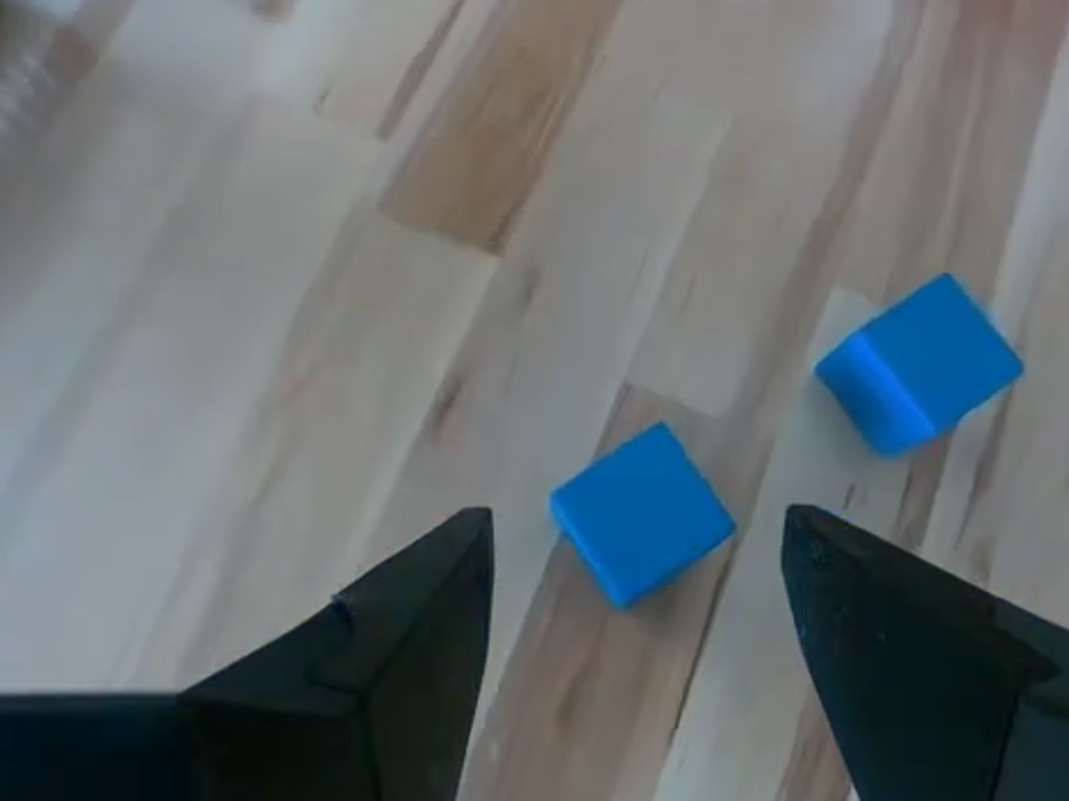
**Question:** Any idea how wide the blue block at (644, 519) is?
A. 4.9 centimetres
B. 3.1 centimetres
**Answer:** B.

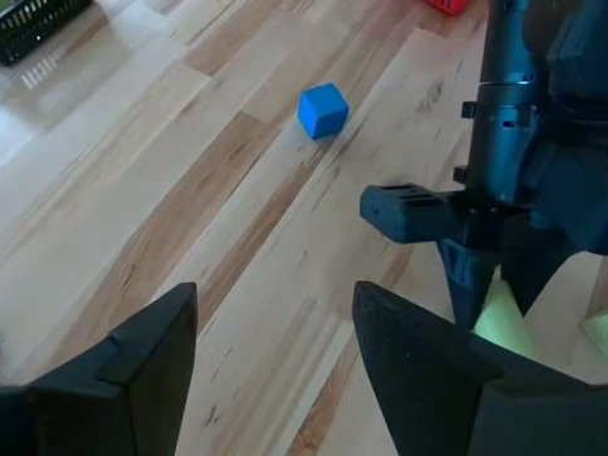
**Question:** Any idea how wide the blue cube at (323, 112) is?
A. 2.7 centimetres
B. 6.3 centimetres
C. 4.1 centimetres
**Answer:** C.

